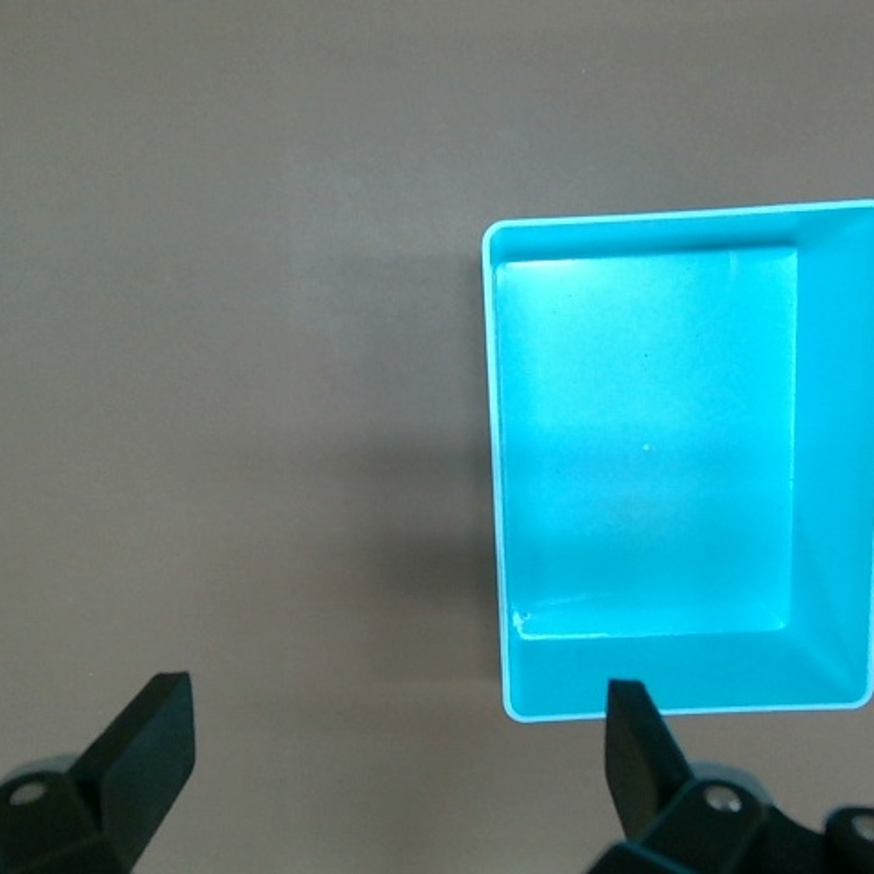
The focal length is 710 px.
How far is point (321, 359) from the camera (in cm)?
52.9
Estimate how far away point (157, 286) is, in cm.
52.5
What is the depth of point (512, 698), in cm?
46.9
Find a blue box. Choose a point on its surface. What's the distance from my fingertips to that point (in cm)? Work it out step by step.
Where the fingertips would meet: at (406, 696), depth ≈ 16.4 cm
Blue box: at (689, 363), depth ≈ 52.1 cm
Forward = object depth − fingertip depth = 52.1 − 16.4 = 35.7 cm
Right of the fingertips ≈ 18.6 cm
Down from the fingertips ≈ -11.6 cm
Distance = √(forward² + right² + down²) = √(35.7² + 18.6² + (-11.6)²) = 41.9 cm
